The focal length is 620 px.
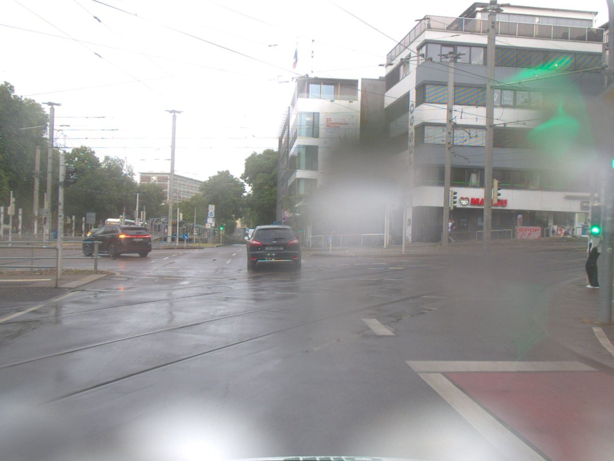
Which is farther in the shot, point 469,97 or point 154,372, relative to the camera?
point 469,97

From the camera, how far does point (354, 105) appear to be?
6117 centimetres

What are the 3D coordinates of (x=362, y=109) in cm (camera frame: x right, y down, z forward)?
(558, -1157, 6235)

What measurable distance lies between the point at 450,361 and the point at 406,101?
1911 inches

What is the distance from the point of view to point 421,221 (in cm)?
5884

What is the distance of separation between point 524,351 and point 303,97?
54629 mm

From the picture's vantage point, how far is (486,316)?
35.9 ft

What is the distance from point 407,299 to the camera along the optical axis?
1318 cm

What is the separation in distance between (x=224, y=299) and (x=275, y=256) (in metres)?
6.83

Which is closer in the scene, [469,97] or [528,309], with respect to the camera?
[528,309]

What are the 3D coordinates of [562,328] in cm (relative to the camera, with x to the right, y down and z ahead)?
(378, 139, 923)

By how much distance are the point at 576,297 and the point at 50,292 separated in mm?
11409

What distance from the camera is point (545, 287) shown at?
15.7 m

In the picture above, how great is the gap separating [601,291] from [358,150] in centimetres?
4790

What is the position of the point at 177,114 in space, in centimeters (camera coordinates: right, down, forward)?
(-1130, -962, 5385)

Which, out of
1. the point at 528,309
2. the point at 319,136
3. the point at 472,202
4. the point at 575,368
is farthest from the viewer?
the point at 319,136

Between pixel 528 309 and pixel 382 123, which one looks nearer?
pixel 528 309

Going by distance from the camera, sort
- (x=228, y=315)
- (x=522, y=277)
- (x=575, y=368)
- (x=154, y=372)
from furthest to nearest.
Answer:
(x=522, y=277), (x=228, y=315), (x=575, y=368), (x=154, y=372)

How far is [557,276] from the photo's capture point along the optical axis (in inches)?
720

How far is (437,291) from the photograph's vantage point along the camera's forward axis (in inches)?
579

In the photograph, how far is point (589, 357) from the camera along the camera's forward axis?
746 centimetres

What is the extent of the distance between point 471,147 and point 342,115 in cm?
1576

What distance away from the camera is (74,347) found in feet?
25.0
